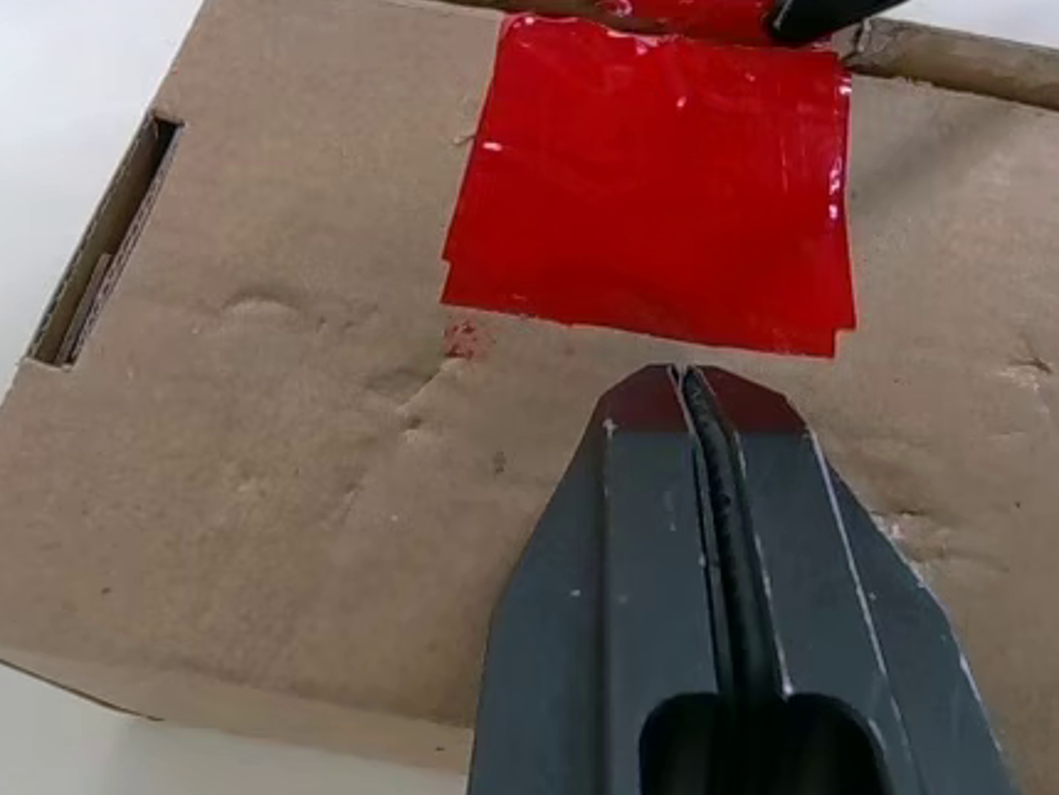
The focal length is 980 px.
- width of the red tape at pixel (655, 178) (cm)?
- 4.6 centimeters
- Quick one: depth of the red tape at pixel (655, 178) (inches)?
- 4.7 inches
